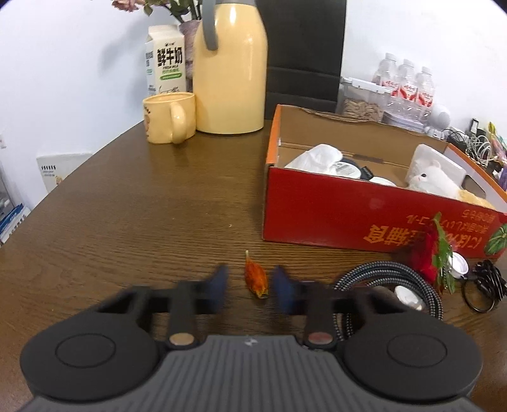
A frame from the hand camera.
**Question:** Planning a pinch grasp on the small orange dried petal: how wide is it? (Unit: centimetres) Return JSON.
**Answer:** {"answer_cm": 1.6}

**Question:** For the log: distance between the yellow thermos at [229, 66] and the box at [348, 218]? (Unit: centimetres) Return JSON.
**Answer:** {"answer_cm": 31.8}

